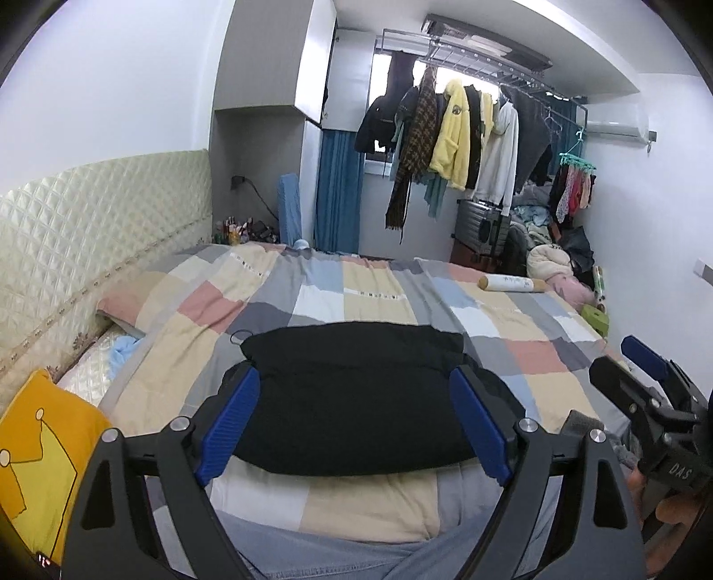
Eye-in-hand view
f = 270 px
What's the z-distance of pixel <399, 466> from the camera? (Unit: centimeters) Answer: 34 cm
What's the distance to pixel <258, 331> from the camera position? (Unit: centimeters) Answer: 69 cm
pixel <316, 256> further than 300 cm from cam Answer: no
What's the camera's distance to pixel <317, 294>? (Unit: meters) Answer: 0.93 m
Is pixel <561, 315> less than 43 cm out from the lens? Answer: no
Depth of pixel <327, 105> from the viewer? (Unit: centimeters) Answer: 187 cm
